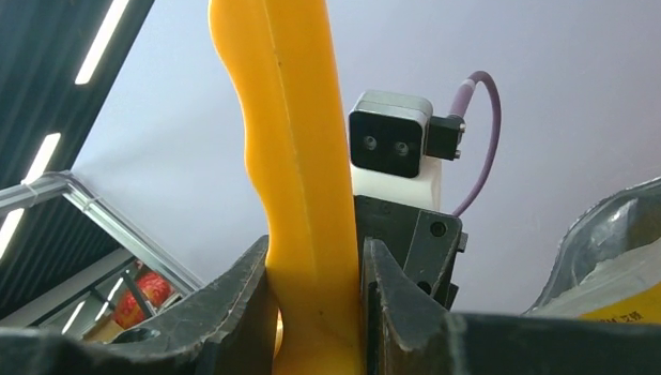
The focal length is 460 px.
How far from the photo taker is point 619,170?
65.1cm

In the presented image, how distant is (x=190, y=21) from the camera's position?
751 millimetres

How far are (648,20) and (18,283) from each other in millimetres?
4458

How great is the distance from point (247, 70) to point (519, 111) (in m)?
0.64

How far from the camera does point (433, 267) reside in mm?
221

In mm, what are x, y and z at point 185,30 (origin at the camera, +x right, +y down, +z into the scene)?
(-239, -258, 758)

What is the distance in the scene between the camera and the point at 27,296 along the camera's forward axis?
3.95m

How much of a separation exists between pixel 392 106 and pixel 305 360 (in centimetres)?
16.4

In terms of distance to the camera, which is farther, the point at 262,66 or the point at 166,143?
the point at 166,143

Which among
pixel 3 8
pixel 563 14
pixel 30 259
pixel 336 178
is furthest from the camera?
pixel 30 259

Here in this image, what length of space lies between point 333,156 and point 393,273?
0.03m

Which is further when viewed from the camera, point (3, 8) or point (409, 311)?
point (3, 8)

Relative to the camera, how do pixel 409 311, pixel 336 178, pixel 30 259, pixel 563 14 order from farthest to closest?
pixel 30 259, pixel 563 14, pixel 336 178, pixel 409 311

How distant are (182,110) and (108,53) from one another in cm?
249.1

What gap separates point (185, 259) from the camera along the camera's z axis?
88.8 cm

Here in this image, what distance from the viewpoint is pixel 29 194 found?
83.9 cm

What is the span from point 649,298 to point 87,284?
433.0 centimetres

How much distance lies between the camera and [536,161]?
67.6 centimetres

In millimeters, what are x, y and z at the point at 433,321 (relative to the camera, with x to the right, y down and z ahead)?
(17, 23, 77)

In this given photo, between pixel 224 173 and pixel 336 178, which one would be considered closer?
pixel 336 178

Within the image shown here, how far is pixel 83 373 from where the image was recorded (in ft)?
0.14

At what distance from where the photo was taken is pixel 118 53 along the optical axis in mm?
2958

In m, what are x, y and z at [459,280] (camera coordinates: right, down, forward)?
(0.214, 0.154, 0.760)
